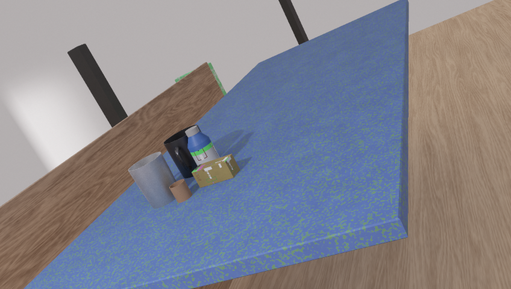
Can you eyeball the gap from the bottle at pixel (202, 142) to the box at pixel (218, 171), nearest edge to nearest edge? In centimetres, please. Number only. 1.4
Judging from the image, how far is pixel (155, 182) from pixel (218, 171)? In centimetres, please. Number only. 14.2
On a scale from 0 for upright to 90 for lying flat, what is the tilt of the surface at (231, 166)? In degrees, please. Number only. 1
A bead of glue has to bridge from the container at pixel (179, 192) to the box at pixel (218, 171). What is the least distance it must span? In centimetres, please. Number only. 2.2
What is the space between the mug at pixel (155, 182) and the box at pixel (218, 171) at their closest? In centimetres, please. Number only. 5.5
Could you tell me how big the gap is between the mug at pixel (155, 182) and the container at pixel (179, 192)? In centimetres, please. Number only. 1.7
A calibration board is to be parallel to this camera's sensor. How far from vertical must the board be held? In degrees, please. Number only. 15
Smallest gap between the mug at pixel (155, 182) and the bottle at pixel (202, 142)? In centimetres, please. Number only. 5.7
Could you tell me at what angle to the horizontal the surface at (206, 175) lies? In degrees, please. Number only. 90
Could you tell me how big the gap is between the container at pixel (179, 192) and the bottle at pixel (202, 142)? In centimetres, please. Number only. 6.6
